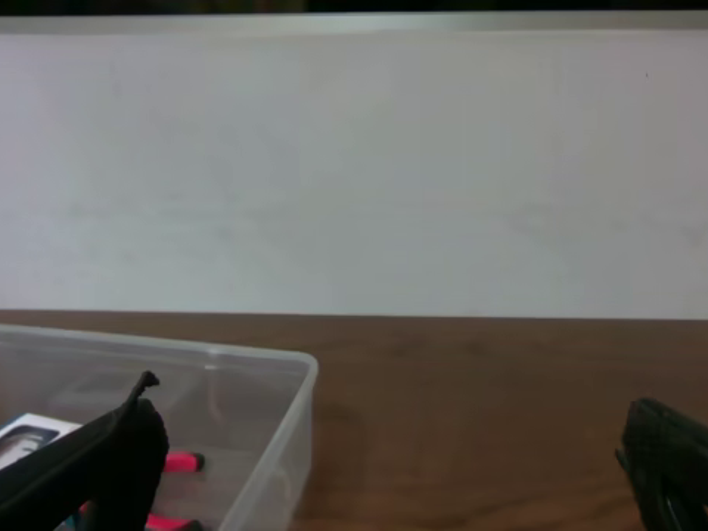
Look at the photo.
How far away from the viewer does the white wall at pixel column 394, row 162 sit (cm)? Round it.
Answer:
58 centimetres, roughly.
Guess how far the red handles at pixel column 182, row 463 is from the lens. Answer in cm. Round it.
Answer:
Close to 40 centimetres.
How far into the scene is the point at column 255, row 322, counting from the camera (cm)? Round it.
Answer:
The point at column 255, row 322 sits about 65 centimetres away.
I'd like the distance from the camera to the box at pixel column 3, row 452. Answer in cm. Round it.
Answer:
It's roughly 41 centimetres from the lens.
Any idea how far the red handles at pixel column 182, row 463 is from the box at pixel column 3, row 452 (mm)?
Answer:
That's roughly 146 millimetres.
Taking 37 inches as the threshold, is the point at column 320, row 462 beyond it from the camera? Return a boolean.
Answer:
false
